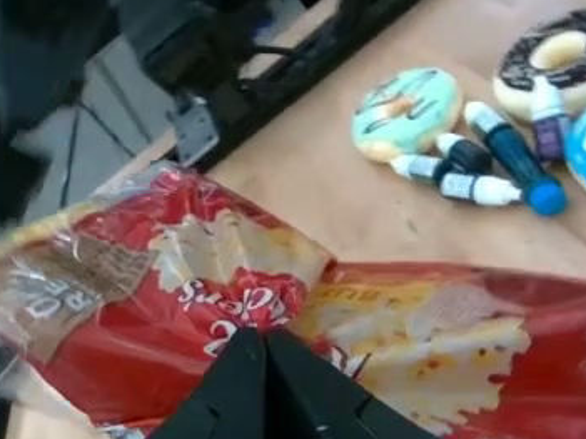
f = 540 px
**What's the distance from my viewpoint to the point at (336, 322)?**
13.6 centimetres

**What's the distance from my viewpoint to the point at (469, 159)?**
36.3 centimetres

**What's the distance from my viewpoint to the point at (144, 224)?**
13.8 centimetres

**What's the distance from my viewpoint to the point at (434, 104)?**
40.4 centimetres

